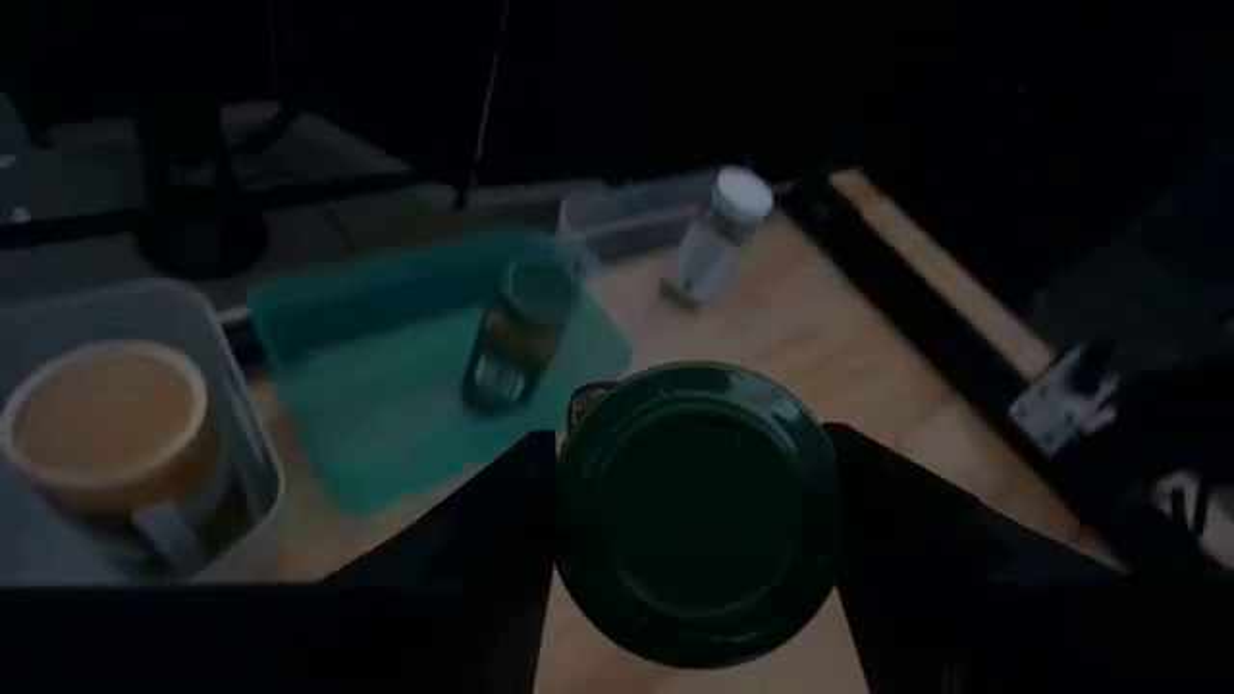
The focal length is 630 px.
How far does the camera sit from the lid at (743,199)? Say it as you would aloud.
Eighteen inches.

Does the width of the lid at (743,199) exceed 4 inches? Reply YES or NO.
NO.

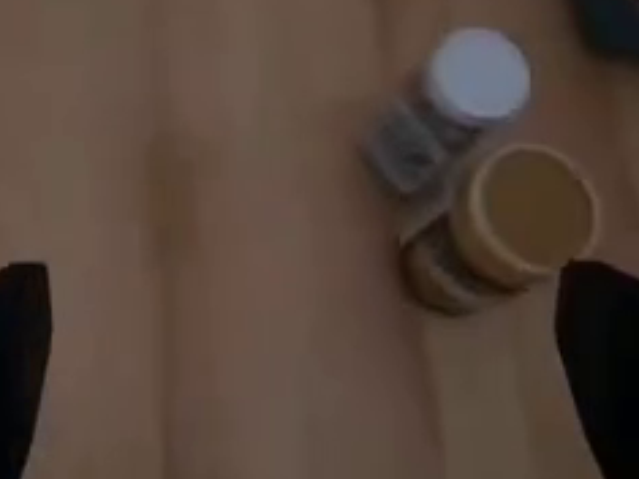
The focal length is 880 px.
How far does the camera sit from the lid at (477,74)? Say it as you would aloud.
Sixteen inches.

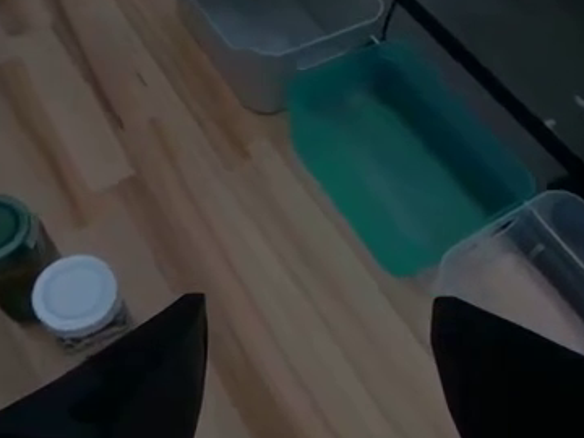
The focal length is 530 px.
How far does the camera sit from the lid at (77,287)? Say it as you would aloud.
Eleven inches.

